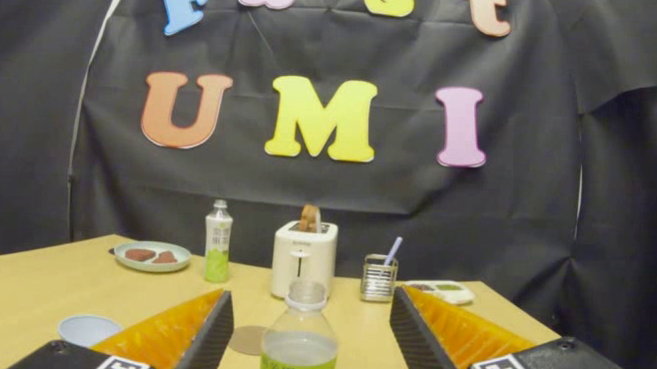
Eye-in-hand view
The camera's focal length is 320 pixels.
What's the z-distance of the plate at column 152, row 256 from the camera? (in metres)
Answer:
roughly 0.691 metres
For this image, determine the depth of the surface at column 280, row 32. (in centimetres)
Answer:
roughly 93.1 centimetres
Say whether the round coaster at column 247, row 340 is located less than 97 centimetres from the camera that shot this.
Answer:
yes
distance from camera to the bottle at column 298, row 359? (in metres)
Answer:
roughly 0.198 metres
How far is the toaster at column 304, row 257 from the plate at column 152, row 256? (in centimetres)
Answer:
roughly 39.7 centimetres
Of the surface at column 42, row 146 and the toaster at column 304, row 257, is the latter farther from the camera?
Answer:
no
